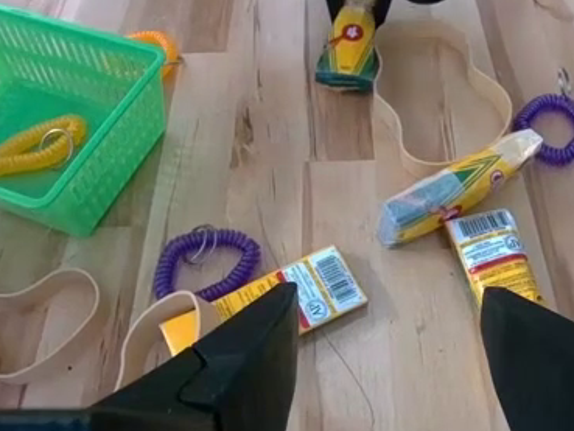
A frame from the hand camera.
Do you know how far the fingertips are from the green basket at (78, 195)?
0.207 metres
